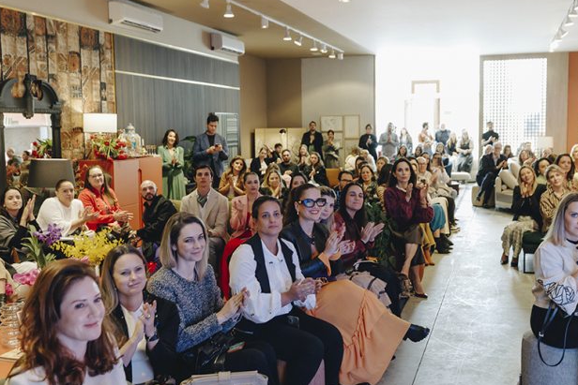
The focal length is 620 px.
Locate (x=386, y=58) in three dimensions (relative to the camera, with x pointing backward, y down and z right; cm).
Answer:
(-1783, -387, 280)

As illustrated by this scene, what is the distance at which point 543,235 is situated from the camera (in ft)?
22.3

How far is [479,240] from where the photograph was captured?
9308mm

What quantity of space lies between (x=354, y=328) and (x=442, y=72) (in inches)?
733

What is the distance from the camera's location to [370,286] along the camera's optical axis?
14.5 ft

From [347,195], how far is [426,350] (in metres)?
1.38

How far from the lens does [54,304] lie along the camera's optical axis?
1886 millimetres

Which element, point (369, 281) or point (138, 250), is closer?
point (138, 250)

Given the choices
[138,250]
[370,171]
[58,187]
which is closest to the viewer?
[138,250]

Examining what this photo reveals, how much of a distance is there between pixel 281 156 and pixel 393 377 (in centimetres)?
763

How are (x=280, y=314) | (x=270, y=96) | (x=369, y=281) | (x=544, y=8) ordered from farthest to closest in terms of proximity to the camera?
(x=270, y=96), (x=544, y=8), (x=369, y=281), (x=280, y=314)

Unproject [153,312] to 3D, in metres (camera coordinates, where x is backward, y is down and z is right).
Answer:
(-2.84, 0.54, -0.61)

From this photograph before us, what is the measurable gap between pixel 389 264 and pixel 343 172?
1.64 meters

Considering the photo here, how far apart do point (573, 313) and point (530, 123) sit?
48.7 feet

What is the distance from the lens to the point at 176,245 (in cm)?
315

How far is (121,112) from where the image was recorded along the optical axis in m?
9.76

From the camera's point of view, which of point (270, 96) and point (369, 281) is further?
point (270, 96)

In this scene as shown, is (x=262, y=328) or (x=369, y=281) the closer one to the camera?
(x=262, y=328)

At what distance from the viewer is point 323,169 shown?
36.9 ft

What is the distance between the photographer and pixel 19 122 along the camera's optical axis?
302 inches

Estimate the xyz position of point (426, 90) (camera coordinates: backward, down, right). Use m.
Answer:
(-21.31, -3.53, 4.74)

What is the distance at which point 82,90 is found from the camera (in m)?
8.81

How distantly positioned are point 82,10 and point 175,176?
305cm
